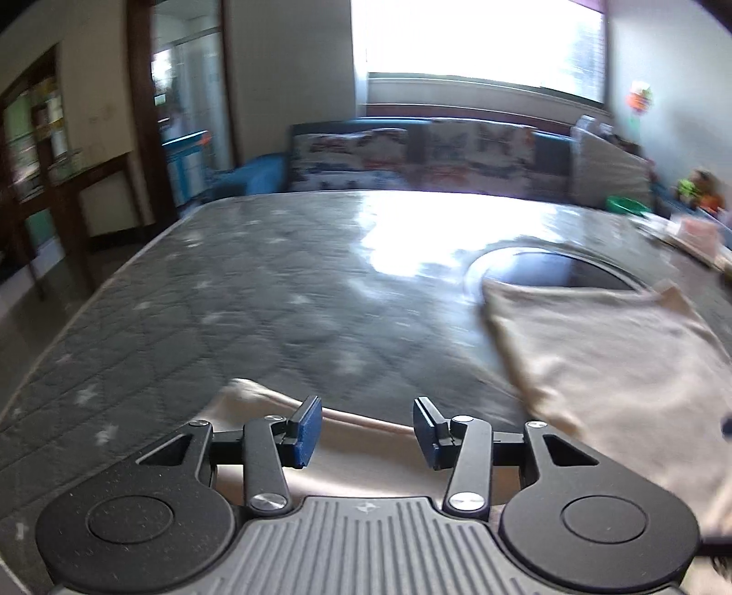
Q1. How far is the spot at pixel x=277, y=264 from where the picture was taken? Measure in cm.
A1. That's 39.4 cm.

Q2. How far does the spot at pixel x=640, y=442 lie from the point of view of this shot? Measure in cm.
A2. Estimated at 17.2 cm.

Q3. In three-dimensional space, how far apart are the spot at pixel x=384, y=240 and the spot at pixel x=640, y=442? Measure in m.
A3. Estimated: 0.366 m.

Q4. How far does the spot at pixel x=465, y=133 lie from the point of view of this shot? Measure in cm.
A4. Roughly 159.9 cm.

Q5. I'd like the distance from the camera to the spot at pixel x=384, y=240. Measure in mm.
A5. It's about 433 mm away.

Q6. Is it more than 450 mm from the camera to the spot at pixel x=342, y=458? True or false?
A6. False.

